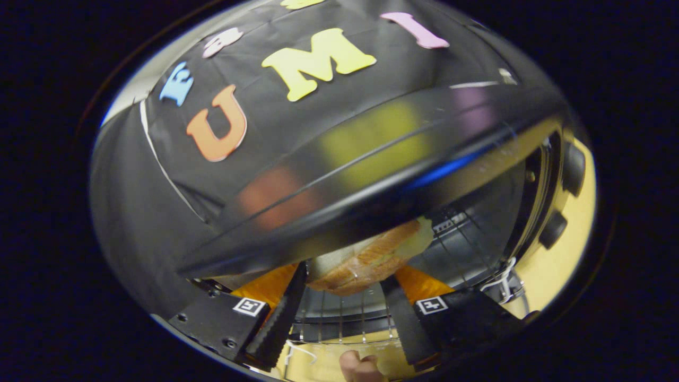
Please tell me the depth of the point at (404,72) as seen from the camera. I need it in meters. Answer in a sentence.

From the viewpoint of this photo, the point at (404,72) is 0.405 m away.

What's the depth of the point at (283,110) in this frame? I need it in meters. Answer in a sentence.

The depth of the point at (283,110) is 0.489 m.

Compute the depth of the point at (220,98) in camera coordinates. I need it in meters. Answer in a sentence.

The point at (220,98) has a depth from the camera of 0.456 m.

